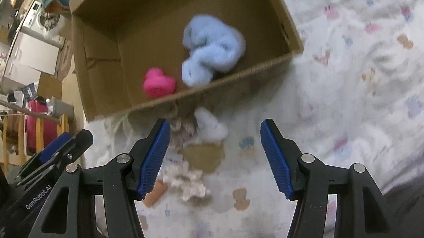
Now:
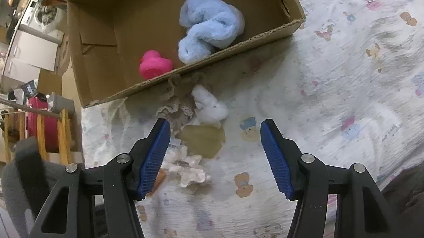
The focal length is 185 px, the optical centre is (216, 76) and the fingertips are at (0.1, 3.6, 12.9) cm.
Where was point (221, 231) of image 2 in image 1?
out of view
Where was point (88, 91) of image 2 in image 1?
[93, 106]
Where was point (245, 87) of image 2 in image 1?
[244, 108]
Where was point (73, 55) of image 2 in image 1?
[78, 68]
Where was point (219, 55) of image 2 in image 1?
[221, 82]
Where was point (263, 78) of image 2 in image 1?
[261, 101]
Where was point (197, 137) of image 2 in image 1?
[198, 155]
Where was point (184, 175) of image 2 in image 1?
[186, 189]
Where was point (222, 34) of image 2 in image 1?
[224, 59]
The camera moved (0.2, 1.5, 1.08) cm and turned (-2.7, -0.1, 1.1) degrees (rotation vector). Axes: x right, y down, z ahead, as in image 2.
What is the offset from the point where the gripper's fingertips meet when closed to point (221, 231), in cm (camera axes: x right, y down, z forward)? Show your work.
Same point in image 1: out of view, so can't triangulate
Estimated depth ≈ 14.5 cm
Right of the camera ≈ 0.5 cm
Down from the camera ≈ 16.5 cm
Offset = (right, down, depth) − fingertips = (0.5, 16.5, 14.5) − (0.1, 3.6, 12.9) = (0.4, 12.9, 1.6) cm
Would closing now pinch that exact spot? no
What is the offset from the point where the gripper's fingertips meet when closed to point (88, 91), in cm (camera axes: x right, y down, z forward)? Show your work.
Same point in image 1: (93, 106)
Lens distortion: too large to triangulate
Estimated depth ≈ 22.1 cm
Right of the camera ≈ -18.6 cm
Down from the camera ≈ 2.3 cm
Offset = (right, down, depth) − fingertips = (-18.6, 2.3, 22.1) − (0.1, 3.6, 12.9) = (-18.7, -1.3, 9.2) cm
Would closing now pinch that exact spot? no
